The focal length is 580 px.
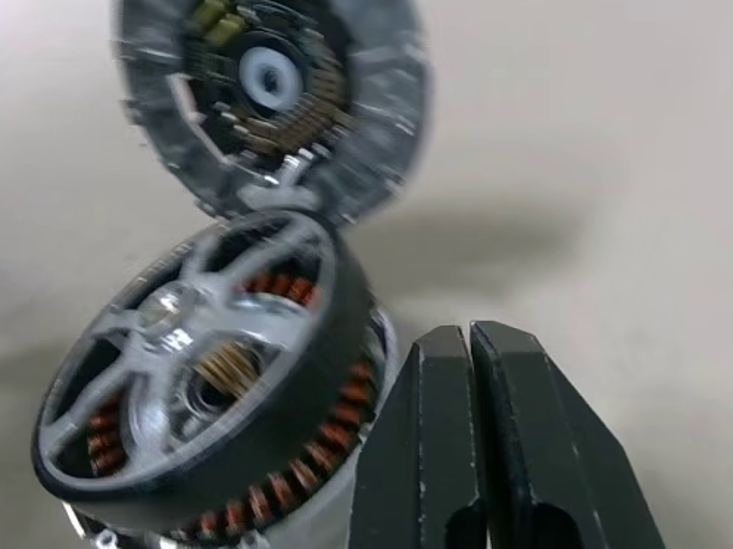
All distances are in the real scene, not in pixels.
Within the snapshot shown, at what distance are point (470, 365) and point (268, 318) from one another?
0.081 m

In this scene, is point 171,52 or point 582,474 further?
point 171,52

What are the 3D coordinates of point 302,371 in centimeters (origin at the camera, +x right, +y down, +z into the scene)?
(-1.4, 2.1, 12.6)

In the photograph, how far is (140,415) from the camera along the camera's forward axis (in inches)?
5.82

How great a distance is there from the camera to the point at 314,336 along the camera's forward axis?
129 mm

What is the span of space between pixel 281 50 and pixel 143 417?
0.333ft

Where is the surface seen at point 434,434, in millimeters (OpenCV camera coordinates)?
(8, 19, 67)

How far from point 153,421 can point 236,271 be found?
1.76 inches

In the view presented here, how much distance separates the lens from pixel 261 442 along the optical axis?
4.89 inches

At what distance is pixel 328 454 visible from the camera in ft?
0.444

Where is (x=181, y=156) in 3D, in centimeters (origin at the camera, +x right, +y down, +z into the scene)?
(-5.6, -3.6, 17.9)

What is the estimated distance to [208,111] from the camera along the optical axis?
0.172 meters

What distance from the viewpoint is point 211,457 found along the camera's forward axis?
0.120 meters

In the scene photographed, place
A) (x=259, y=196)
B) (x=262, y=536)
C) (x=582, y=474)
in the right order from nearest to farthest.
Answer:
(x=582, y=474)
(x=262, y=536)
(x=259, y=196)

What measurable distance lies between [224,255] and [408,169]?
59mm

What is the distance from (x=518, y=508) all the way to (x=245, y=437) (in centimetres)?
7.4

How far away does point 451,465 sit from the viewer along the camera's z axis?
6.3cm

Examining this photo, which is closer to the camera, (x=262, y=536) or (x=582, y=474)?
(x=582, y=474)

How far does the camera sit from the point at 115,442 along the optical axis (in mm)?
150

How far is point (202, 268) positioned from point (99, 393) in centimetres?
4.2

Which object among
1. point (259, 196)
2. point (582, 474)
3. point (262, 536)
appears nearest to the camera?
point (582, 474)

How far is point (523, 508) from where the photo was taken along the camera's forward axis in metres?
0.060

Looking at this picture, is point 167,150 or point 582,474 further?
point 167,150
